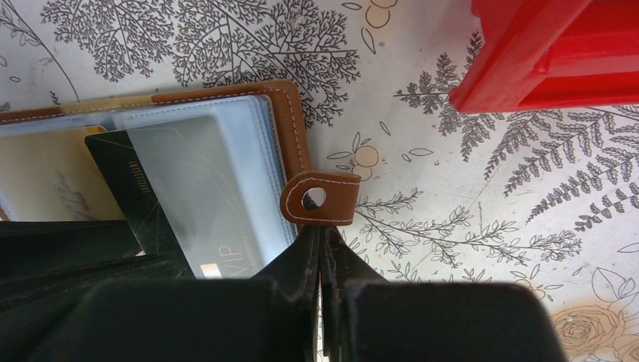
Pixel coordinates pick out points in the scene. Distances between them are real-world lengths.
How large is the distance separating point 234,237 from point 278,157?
0.045 m

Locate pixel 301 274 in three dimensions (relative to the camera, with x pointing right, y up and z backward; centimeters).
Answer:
(-0.5, -2.3, -8.2)

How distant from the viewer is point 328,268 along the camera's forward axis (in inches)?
3.41

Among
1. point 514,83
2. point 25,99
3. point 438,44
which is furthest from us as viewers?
point 25,99

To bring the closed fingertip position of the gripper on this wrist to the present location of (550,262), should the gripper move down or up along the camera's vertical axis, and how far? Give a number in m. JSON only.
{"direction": "down", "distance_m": 0.019}

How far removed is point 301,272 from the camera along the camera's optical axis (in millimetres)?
84

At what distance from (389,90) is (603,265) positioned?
132mm

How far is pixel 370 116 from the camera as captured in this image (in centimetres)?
12.8

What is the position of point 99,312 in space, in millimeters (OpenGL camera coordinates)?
(-22, -13, -32)

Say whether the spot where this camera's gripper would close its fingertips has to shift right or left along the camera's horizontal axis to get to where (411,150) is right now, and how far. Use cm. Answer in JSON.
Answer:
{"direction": "right", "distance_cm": 3.7}

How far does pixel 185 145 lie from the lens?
127 millimetres

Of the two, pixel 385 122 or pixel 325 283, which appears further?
pixel 385 122

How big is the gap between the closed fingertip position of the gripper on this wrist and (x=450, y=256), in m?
0.065

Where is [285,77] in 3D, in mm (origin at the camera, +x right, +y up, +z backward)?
(-14, 41, -124)

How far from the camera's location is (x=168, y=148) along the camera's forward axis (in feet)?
0.419

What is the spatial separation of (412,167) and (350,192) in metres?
0.031

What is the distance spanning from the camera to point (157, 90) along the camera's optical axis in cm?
13.0

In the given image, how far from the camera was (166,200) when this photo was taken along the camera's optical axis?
0.139m

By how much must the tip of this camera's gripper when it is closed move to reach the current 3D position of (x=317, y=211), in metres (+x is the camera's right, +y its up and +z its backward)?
(-0.001, 0.008, 0.026)

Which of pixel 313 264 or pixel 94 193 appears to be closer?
pixel 313 264

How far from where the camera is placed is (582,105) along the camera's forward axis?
8.9cm

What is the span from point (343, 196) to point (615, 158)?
0.356ft

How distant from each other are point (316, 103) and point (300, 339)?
9.4 centimetres

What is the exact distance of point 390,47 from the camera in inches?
4.54

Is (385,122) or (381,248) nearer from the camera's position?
(385,122)

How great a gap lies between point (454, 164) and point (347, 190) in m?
0.048

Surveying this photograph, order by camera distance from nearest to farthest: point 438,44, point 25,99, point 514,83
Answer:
point 514,83 < point 438,44 < point 25,99
